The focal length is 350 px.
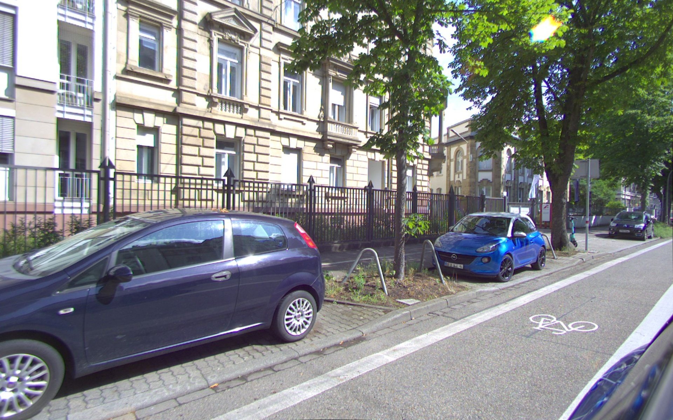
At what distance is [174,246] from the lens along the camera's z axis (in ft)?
14.6

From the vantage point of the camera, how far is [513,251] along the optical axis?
25.5 ft

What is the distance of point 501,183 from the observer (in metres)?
31.7

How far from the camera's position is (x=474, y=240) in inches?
309

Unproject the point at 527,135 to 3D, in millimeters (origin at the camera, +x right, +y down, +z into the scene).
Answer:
(8287, -2894, 14774)

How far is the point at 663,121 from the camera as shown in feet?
72.7

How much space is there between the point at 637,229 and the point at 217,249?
24.5m

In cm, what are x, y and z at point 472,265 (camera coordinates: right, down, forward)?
(305, 124, 755)

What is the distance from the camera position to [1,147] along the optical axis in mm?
10215

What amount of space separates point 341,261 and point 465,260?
2943 millimetres

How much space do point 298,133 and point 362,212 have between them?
269 inches

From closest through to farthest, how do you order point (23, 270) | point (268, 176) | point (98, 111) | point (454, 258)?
1. point (23, 270)
2. point (454, 258)
3. point (98, 111)
4. point (268, 176)

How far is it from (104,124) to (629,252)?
64.3 feet

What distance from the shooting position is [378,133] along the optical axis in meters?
6.60

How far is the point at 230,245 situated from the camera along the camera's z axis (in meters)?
3.65

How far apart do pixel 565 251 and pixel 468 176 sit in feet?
75.0

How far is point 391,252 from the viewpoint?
10730mm

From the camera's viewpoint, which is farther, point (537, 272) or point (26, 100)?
point (26, 100)

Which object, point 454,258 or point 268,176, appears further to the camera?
point 268,176

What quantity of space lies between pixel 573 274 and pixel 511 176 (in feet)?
89.9

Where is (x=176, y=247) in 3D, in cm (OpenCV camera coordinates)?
(-201, 51, 448)

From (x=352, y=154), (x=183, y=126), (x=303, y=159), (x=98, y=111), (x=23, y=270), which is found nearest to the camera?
(x=23, y=270)

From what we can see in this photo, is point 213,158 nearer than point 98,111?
No
